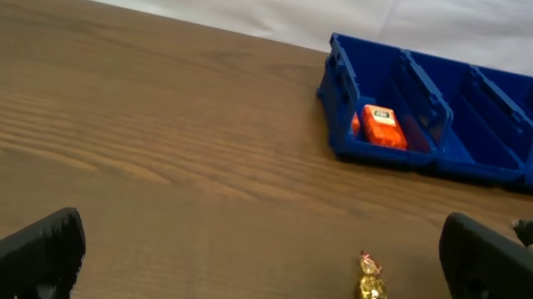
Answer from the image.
Does the TCP fall short of the orange box near column 382, row 131 after 52 centimetres along its heading? Yes or no?
No.
Robot, how far are your fingertips from the gold candy? (Unit: cm)
Roughly 21.5 centimetres.
